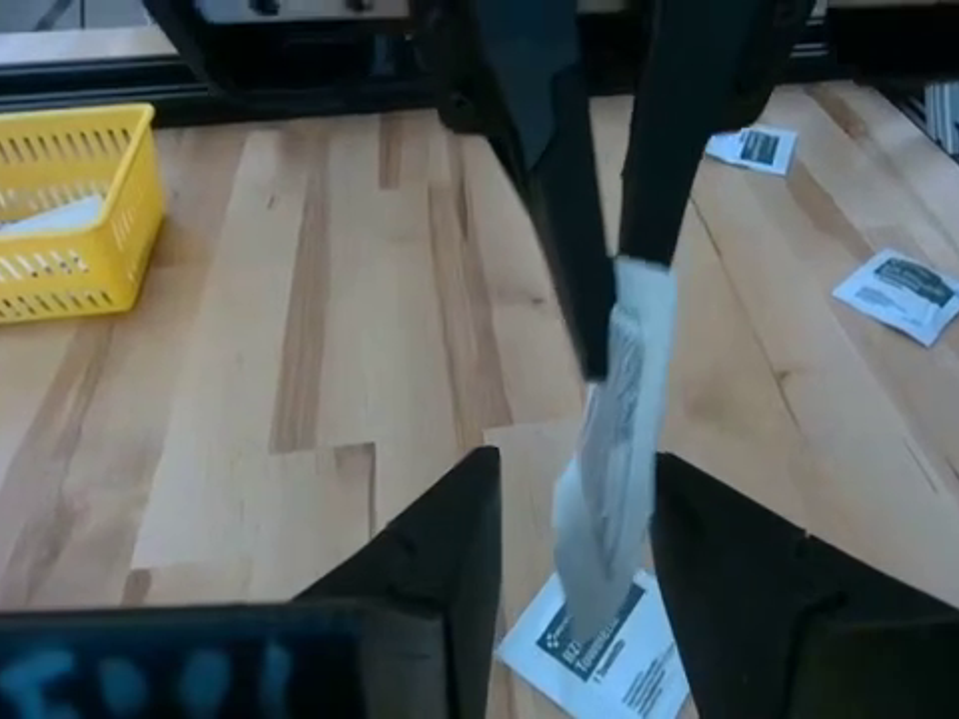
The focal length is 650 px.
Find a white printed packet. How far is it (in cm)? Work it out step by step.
Pixel: (898, 290)
Edge pixels: (859, 269), (950, 318)
Size in the image = √((950 - 859)² + (318 - 269)²) = 103 px
Physical size ≈ 4.8 cm
Distance from the camera = focal length · physical size / size in the image = 650 · 4.8 / 103 = 30.3 cm
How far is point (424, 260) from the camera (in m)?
0.342
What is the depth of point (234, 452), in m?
0.262
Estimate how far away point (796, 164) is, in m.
0.401
